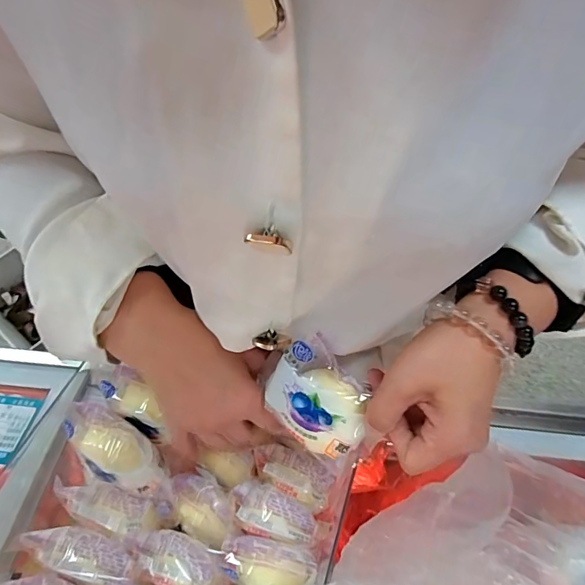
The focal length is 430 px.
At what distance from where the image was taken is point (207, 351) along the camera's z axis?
0.968 ft

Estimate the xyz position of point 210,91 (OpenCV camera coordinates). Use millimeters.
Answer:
(-32, -79, 170)

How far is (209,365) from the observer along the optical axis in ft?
0.96

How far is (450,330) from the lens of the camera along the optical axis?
0.873ft

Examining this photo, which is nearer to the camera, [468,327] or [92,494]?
[468,327]

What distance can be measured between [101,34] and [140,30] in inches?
0.78

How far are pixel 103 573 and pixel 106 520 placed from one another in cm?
3.7

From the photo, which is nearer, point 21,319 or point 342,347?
point 342,347

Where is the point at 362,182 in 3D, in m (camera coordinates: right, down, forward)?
(0.029, -0.046, 0.179)

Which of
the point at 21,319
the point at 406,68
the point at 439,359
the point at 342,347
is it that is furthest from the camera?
the point at 21,319

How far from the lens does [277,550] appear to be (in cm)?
33.8

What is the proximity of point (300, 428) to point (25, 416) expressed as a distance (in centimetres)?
35.0

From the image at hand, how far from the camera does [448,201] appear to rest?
0.609 ft

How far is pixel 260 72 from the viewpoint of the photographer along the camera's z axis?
16.1 cm

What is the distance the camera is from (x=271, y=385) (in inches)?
12.08

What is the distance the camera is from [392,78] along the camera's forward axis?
0.511 feet

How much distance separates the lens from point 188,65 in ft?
0.54

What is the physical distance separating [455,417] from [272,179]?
172 millimetres

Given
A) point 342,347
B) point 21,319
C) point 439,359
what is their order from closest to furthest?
point 439,359, point 342,347, point 21,319

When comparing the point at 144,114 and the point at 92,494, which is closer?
the point at 144,114

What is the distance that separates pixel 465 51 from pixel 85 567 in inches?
15.88

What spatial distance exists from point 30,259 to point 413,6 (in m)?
0.26

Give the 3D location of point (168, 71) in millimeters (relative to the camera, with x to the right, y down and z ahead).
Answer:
(-48, -86, 168)
